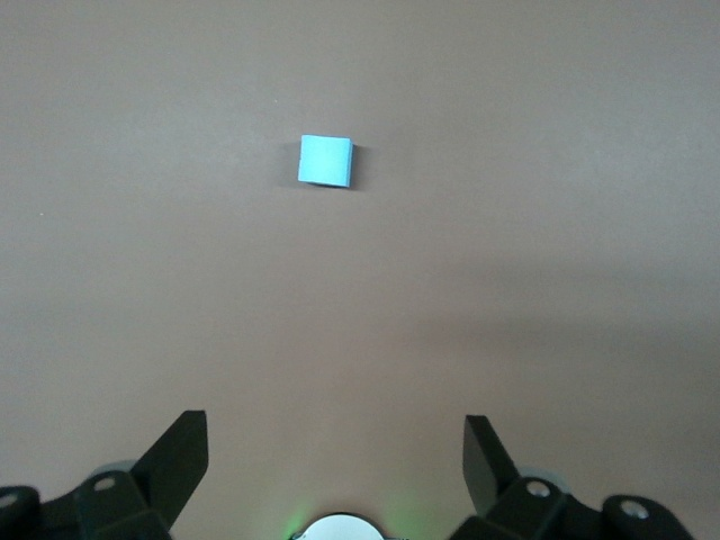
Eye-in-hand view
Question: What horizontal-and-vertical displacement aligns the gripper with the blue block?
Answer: left by 37 mm, up by 176 mm

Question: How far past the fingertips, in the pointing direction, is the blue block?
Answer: roughly 401 mm

